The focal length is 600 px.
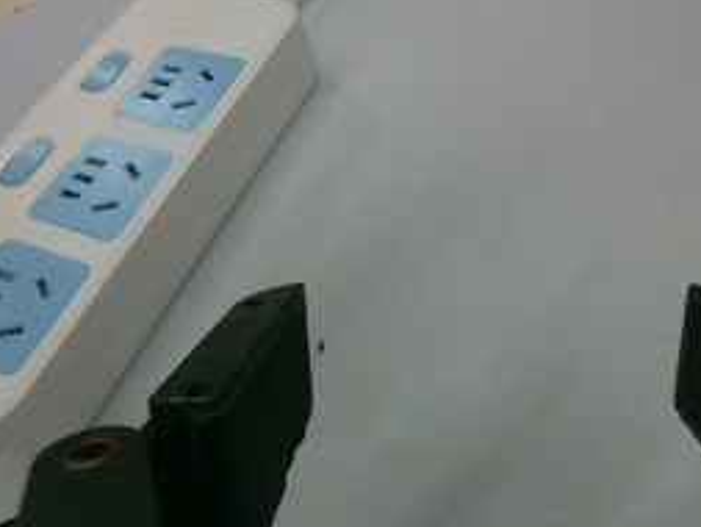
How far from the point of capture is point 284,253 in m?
0.202

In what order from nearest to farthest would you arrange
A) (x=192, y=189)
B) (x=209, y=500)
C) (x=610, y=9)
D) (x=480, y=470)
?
(x=209, y=500) → (x=480, y=470) → (x=192, y=189) → (x=610, y=9)

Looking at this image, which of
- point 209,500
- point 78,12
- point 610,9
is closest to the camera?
point 209,500

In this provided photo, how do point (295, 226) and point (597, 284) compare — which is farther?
point (295, 226)

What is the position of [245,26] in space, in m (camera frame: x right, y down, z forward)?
(-0.036, -0.083, 0.220)

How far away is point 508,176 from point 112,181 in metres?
0.124

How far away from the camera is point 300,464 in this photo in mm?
164

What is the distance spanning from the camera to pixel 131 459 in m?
0.069

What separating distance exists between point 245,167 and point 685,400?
16.2 cm

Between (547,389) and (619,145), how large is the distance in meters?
0.091

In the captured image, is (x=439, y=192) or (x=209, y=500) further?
(x=439, y=192)

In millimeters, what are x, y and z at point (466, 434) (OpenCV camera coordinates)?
(31, 45, 156)

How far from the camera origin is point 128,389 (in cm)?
18.9

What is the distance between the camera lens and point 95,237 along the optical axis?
183mm

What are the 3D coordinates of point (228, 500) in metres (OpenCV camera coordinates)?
(-0.014, 0.027, 0.071)

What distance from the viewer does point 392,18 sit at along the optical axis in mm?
253

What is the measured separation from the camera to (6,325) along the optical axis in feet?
0.571

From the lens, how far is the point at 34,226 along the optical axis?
191mm

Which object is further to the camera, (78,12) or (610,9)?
(78,12)

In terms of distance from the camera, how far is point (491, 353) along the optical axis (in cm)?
16.6

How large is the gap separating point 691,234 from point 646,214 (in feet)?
0.048

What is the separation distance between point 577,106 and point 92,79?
16.9 cm

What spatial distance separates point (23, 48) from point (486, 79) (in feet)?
0.698
